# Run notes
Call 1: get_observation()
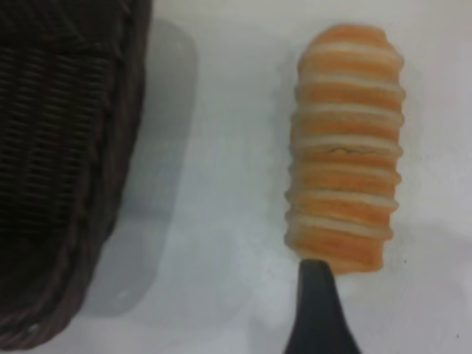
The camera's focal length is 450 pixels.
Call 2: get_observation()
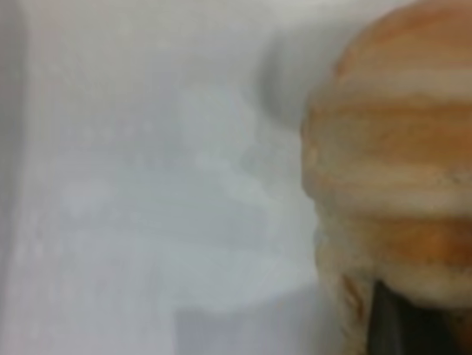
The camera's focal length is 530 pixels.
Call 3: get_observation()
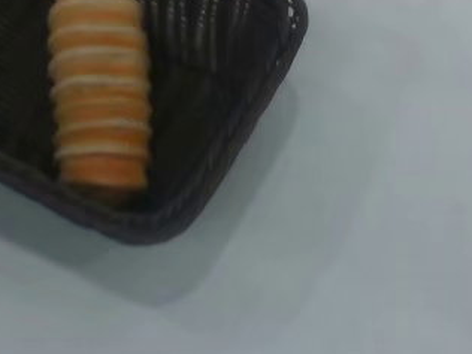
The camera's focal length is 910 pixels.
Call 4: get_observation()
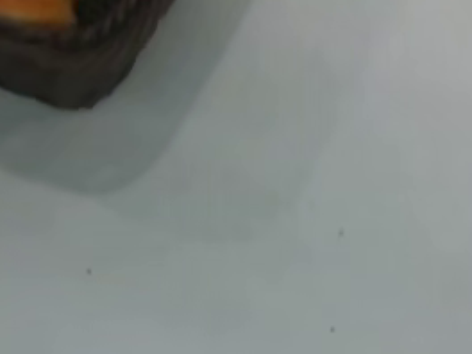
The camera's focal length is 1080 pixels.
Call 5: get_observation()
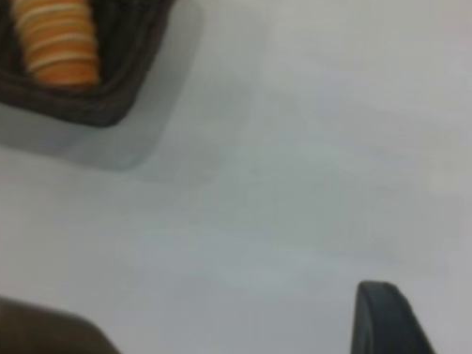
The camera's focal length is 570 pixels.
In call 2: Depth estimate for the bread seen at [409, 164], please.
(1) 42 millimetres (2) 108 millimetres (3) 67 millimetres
2
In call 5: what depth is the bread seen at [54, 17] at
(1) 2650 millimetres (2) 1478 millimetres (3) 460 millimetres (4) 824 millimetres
3
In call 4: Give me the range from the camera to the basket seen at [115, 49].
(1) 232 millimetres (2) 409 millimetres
2
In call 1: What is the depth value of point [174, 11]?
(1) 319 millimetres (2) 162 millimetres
1
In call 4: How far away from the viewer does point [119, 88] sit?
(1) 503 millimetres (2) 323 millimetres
1
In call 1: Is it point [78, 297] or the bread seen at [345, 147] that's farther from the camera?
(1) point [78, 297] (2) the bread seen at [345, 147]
2
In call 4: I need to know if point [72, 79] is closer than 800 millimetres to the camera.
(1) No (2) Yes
2
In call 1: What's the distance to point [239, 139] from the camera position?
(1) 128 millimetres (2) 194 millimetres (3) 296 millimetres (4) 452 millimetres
3
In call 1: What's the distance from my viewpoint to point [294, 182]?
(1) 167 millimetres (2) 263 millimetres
2
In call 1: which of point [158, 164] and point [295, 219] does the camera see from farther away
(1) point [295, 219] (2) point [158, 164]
2
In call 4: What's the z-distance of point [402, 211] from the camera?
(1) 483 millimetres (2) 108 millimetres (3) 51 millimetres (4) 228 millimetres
1
